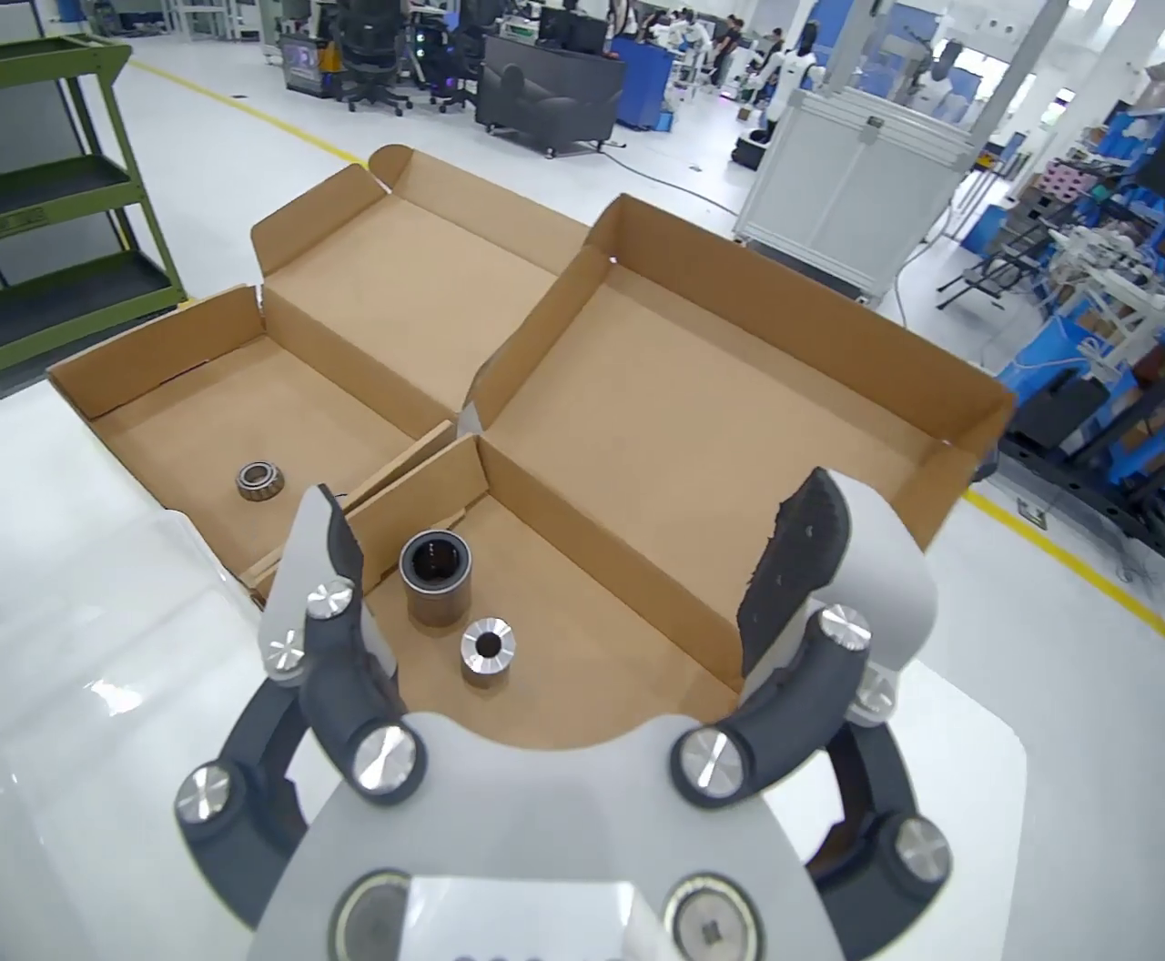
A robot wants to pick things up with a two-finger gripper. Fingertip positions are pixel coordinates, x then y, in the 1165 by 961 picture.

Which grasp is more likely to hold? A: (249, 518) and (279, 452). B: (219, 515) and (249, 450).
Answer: A

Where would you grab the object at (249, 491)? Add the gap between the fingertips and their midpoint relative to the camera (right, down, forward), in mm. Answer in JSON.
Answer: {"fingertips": [[228, 501], [293, 467]], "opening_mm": 59, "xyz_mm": [-285, 21, 391]}

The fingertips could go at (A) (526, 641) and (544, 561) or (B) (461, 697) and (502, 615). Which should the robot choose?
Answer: B

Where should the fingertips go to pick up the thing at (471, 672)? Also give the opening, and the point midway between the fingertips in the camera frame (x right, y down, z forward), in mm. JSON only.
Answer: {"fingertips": [[449, 659], [527, 653]], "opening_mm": 57, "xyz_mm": [-62, 145, 320]}

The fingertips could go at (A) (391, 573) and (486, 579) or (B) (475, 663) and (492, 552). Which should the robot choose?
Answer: A

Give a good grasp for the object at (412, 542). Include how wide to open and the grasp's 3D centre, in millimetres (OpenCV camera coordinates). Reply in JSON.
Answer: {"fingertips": [[390, 592], [485, 565]], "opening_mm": 71, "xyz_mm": [-102, 90, 331]}

